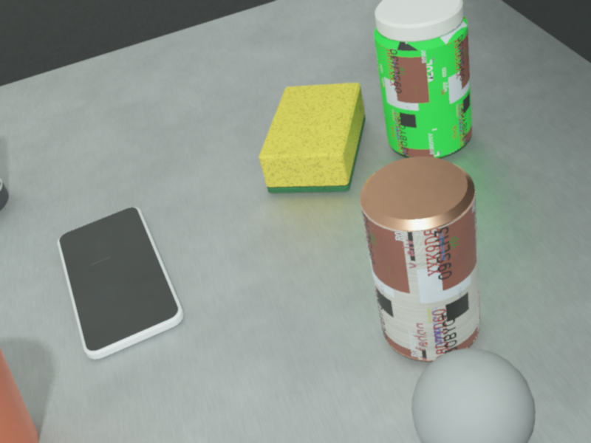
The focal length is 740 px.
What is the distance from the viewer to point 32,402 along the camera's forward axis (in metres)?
0.520

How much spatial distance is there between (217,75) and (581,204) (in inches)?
17.05

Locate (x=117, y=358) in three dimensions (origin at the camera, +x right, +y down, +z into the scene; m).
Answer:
(-0.129, 0.099, 0.536)

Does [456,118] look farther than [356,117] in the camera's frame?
No

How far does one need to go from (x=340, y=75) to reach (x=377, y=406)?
41.7 centimetres

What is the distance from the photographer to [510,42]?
2.517ft

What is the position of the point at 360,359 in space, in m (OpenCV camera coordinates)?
(0.043, 0.092, 0.494)

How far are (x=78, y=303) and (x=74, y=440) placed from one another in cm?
12.1

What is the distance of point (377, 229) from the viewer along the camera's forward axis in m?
0.419

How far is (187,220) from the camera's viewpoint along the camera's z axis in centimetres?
64.3

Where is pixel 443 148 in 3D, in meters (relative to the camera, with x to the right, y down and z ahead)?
(0.126, -0.062, 0.631)

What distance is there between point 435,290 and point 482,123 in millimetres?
281

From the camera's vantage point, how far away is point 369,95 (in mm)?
741

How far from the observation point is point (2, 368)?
44.2 centimetres

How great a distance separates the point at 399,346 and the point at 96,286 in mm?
250

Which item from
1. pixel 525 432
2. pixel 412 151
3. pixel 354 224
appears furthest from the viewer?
pixel 412 151

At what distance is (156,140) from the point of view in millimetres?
752

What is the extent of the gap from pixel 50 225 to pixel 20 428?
0.252 metres

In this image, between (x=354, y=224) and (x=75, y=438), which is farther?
(x=354, y=224)

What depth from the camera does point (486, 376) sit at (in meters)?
0.387

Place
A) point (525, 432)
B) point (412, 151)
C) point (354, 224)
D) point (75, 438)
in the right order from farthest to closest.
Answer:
point (412, 151)
point (354, 224)
point (75, 438)
point (525, 432)

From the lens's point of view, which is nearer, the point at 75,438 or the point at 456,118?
the point at 75,438

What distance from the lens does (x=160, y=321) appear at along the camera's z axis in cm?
54.4
